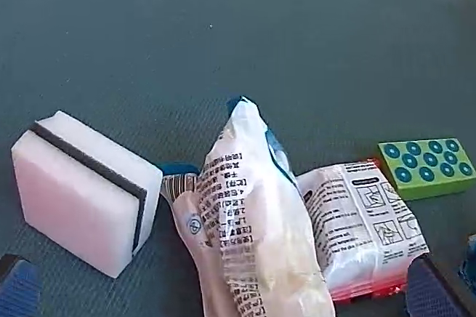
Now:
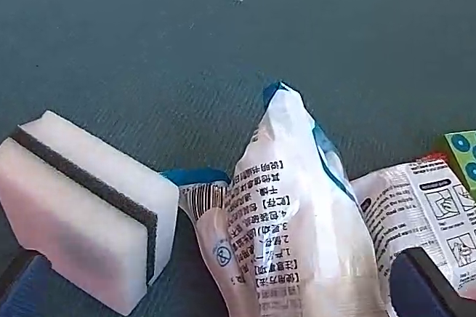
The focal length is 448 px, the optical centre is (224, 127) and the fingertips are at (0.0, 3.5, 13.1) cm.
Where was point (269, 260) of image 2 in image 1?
[230, 227]
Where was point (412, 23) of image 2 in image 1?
[361, 50]
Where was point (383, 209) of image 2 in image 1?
[321, 197]
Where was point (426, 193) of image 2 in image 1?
[357, 187]
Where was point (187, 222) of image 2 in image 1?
[165, 203]
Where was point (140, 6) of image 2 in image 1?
[123, 27]
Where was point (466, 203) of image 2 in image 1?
[391, 196]
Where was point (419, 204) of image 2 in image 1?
[351, 195]
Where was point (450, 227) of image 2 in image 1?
[377, 214]
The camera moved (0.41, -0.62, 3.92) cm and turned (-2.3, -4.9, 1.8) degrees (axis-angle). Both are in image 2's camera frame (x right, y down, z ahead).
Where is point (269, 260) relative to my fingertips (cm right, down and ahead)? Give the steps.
Same point in image 1: (230, 227)
Lens distortion: small
With the camera's turn undone = (230, 227) rotated by (2.3, 4.9, -1.8) degrees = (271, 208)
Parallax in y = 208 - 260 = -52 px
Pixels from centre = 208 - 127 = 81 px
Depth = (focal length · move down - pixels from centre · move ahead) / parallax = (448 · (-0.62) - 81 · 3.92) / (-52) = (-277.76 - 317.52) / (-52) = -595.28 / (-52) = 11.4 cm
Right of the camera ≈ 1.2 cm
Down from the camera ≈ 3.6 cm
Offset = (right, down, depth) - fingertips = (1.2, 3.6, 11.4) - (0.0, 3.5, 13.1) = (1.2, 0.1, -1.7) cm
Between the fingers? yes
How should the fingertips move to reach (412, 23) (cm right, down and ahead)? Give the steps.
Same point in image 1: (361, 50)
Lens distortion: too large to triangulate
Depth ≈ 25.7 cm
Right of the camera ≈ 11.7 cm
Down from the camera ≈ -6.5 cm
Offset = (right, down, depth) - fingertips = (11.7, -6.5, 25.7) - (0.0, 3.5, 13.1) = (11.7, -10.0, 12.6) cm
Between the fingers? no
